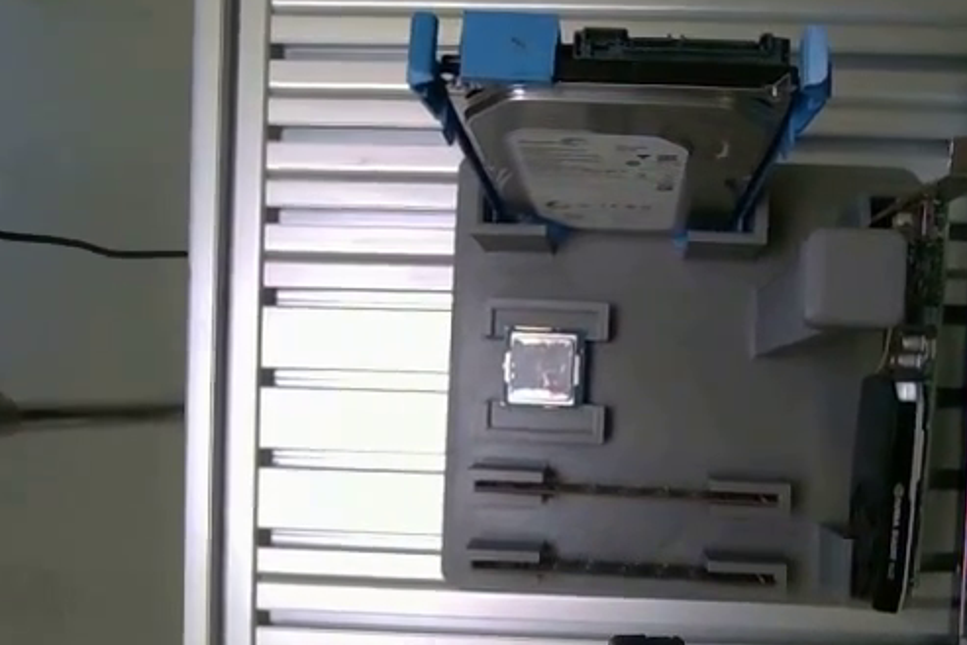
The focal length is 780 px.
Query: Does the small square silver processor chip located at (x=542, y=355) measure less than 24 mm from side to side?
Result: no
